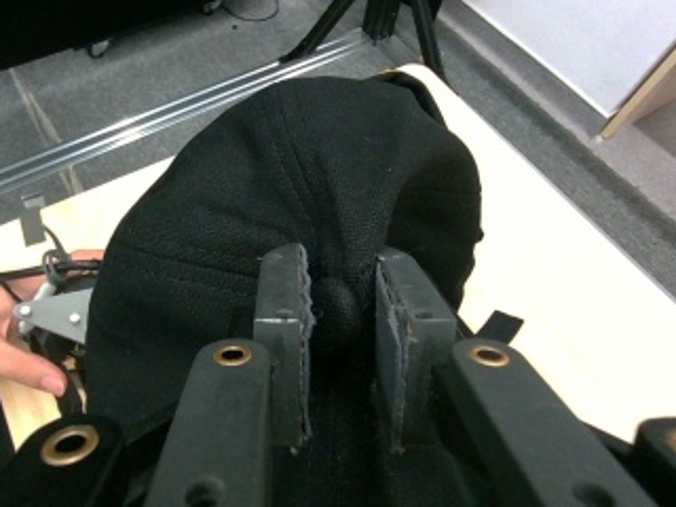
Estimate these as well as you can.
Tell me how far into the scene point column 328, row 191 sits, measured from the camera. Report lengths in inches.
4.4 inches.
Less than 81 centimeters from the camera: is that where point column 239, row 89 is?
No.
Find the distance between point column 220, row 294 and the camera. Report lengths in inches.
4.5 inches.
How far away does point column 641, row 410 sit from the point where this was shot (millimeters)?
439 millimeters.
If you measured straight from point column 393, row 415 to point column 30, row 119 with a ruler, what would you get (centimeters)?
156.0 centimeters.
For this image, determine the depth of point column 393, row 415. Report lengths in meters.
0.086 meters.
